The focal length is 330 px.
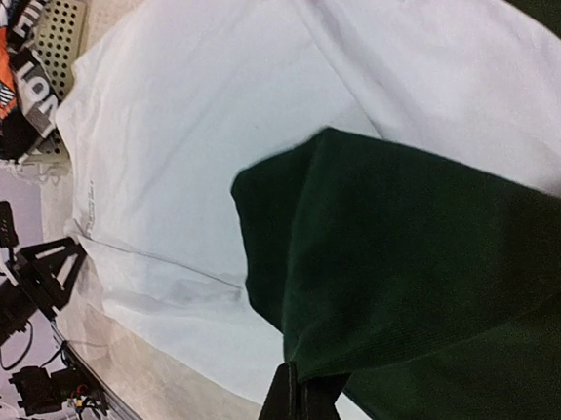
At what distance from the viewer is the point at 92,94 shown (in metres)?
0.38

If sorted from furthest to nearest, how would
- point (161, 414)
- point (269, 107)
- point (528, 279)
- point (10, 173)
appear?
point (10, 173)
point (161, 414)
point (269, 107)
point (528, 279)

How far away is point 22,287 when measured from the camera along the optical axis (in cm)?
30.4

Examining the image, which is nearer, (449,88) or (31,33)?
(449,88)

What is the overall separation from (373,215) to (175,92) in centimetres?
20.3

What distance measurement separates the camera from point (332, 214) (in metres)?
0.17

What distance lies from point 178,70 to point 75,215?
1.015 ft

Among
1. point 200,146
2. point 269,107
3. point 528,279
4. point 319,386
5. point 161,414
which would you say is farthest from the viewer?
point 161,414

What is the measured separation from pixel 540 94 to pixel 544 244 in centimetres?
6.9

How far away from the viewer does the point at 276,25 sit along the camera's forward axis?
0.20m

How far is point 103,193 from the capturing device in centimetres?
36.6

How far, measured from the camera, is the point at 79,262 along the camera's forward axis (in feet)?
1.24

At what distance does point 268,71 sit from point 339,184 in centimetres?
9.3

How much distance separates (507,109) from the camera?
0.409 ft

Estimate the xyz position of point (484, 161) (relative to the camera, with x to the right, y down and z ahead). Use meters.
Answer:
(0.095, -0.023, 0.135)

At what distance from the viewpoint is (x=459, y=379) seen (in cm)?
13.6

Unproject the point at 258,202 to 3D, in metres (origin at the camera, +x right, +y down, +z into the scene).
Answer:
(-0.014, -0.005, 0.210)

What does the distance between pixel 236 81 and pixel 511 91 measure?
0.575ft

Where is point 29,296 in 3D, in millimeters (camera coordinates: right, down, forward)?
(-296, 102, 307)

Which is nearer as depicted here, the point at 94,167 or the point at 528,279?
the point at 528,279

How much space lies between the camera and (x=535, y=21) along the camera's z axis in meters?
0.11

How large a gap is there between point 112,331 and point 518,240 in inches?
17.85
